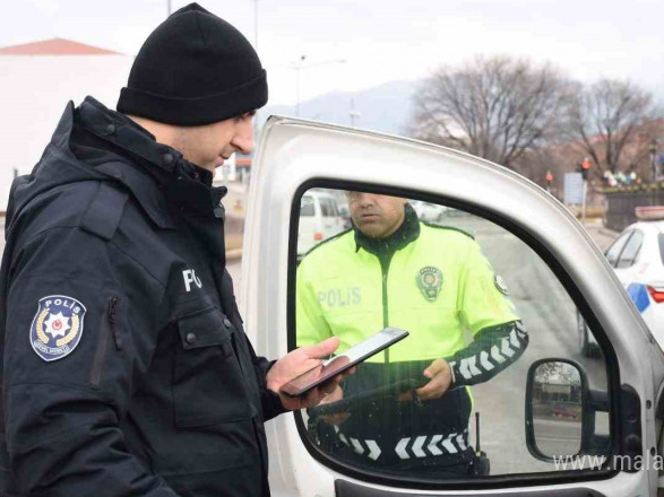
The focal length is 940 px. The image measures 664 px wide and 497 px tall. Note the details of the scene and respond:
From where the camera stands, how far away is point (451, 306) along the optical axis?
2.22 meters

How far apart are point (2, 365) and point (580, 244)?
1.23 m

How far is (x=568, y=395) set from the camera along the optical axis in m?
2.19

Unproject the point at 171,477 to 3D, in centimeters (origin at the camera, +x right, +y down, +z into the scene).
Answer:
(-27, 38, 159)

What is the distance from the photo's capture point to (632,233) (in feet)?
33.1

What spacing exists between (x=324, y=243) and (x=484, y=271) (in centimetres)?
39

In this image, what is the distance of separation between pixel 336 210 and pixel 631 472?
0.93 meters

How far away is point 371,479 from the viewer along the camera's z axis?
2215 mm

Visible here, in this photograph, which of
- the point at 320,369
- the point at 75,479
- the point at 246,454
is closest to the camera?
the point at 75,479

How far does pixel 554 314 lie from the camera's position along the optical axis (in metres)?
2.16

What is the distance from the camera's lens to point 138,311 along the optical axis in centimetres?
154

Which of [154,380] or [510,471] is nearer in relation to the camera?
[154,380]

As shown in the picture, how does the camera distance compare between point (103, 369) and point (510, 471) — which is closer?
point (103, 369)

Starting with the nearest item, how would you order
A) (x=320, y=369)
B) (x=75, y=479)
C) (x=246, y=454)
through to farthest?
1. (x=75, y=479)
2. (x=246, y=454)
3. (x=320, y=369)

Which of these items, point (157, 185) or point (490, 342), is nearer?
point (157, 185)

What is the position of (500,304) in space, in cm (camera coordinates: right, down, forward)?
(40, 13, 222)

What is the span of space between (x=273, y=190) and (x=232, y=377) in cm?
62

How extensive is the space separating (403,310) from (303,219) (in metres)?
0.31

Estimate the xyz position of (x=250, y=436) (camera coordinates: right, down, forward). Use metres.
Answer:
(-0.15, 0.34, 1.69)

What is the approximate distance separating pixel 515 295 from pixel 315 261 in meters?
0.48

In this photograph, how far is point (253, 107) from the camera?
6.07 feet

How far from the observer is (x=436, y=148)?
6.84 ft

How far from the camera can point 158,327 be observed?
61.9 inches
